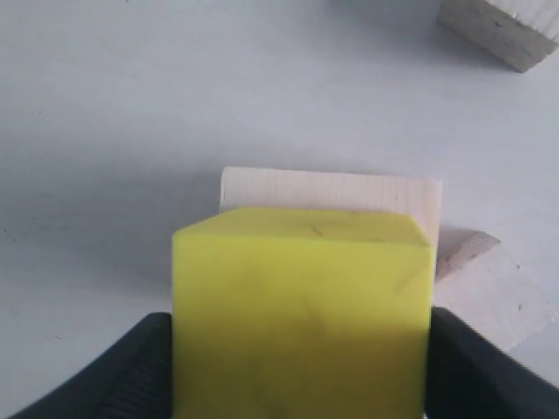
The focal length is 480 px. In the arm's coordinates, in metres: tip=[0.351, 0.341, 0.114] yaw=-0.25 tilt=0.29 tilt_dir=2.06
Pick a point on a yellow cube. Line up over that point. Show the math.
Yellow cube: at (302, 314)
Going straight down, the gripper lands at: (339, 243)
Offset right in the picture ≈ 0.003 m
Offset up in the picture ≈ 0.015 m (measured parallel to the ground, though from here the point appears below the landing spot)
Picture right, in the arm's axes = (cos(yaw), sin(yaw)) = (cos(-0.25), sin(-0.25)) = (0.969, -0.247)
Picture up, in the arm's axes = (-sin(yaw), cos(yaw)) = (0.247, 0.969)
Move = offset right * picture right + offset up * picture up = 0.003 * (0.969, -0.247) + 0.015 * (0.247, 0.969) = (0.007, 0.014) m
Target = tip + move = (0.351, 0.341) + (0.007, 0.014) = (0.358, 0.355) m
Distance to move = sqrt(0.007^2 + 0.014^2) = 0.016 m
Lined up already (within 0.02 m)? 0.016 < 0.02, so yes
